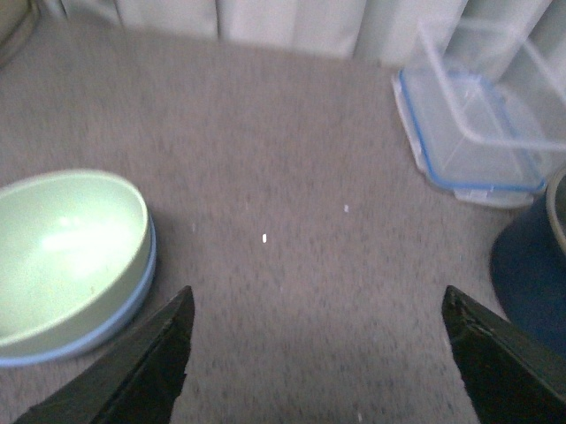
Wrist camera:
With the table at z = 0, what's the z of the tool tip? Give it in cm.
19.0
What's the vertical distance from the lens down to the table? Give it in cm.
28.1
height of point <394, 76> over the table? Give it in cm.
3.0
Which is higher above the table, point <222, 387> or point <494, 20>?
point <494, 20>
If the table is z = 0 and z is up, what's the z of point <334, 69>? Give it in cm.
3.4
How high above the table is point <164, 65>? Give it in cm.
4.0
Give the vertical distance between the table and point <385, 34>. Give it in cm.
8.6
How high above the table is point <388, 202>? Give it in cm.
0.0
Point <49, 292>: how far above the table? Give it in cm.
2.7
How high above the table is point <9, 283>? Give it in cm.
4.1
